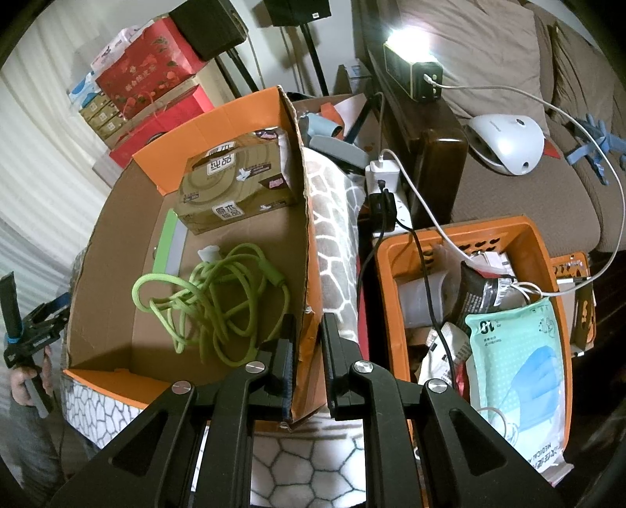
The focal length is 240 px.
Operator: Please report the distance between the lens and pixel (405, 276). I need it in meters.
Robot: 0.305 meters
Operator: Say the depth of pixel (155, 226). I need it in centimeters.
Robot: 30.7 centimeters
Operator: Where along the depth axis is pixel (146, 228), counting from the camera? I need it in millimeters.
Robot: 292 millimeters
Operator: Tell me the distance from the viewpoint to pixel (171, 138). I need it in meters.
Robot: 0.251 meters
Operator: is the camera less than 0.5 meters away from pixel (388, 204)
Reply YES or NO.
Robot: YES
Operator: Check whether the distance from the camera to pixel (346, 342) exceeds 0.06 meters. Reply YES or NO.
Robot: YES
